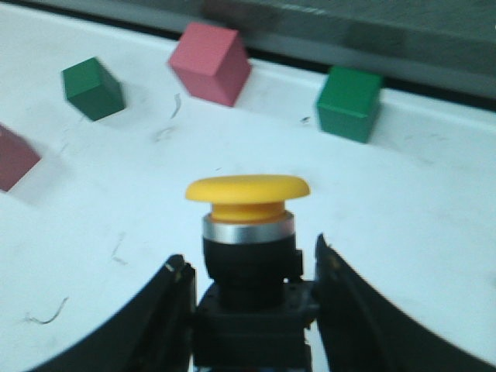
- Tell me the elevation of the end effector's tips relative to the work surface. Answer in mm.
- 225 millimetres
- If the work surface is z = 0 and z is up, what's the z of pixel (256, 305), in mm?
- 239 millimetres
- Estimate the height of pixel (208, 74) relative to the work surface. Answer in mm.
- 59 millimetres
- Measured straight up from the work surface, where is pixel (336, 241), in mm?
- 0 millimetres
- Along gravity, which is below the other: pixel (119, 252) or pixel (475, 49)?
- pixel (119, 252)
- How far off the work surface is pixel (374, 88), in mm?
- 48 millimetres
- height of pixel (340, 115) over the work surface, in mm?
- 41 millimetres
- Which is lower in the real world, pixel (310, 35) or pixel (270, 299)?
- pixel (310, 35)
